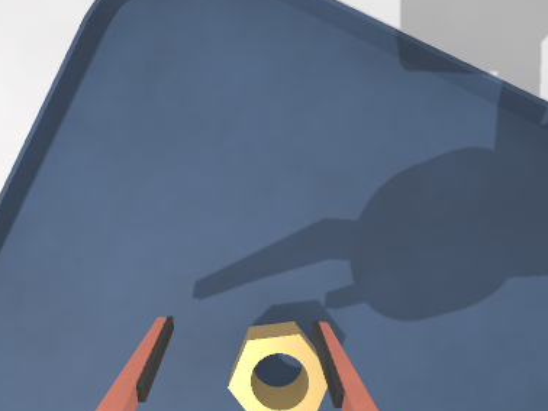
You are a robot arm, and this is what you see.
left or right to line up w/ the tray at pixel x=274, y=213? right
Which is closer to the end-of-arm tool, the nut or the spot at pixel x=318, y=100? the nut
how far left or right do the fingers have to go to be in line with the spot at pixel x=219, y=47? 0.012 m left
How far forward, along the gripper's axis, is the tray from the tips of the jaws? ~0.032 m
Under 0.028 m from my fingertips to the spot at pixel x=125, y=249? no
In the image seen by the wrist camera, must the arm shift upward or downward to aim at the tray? up
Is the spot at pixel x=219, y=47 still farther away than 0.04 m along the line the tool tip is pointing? yes
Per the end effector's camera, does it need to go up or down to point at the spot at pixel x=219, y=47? up
